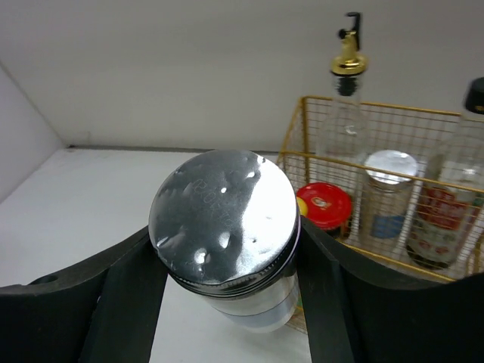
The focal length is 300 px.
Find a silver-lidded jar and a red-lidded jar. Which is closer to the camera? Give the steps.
Silver-lidded jar: pixel (224, 226), depth ≈ 10.7 cm
Red-lidded jar: pixel (328, 202), depth ≈ 34.1 cm
Depths: 10.7 < 34.1
Answer: silver-lidded jar
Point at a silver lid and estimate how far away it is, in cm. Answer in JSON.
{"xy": [392, 160], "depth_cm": 34.9}
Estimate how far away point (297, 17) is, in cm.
49.8
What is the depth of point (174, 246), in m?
0.106
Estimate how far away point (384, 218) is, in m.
0.370
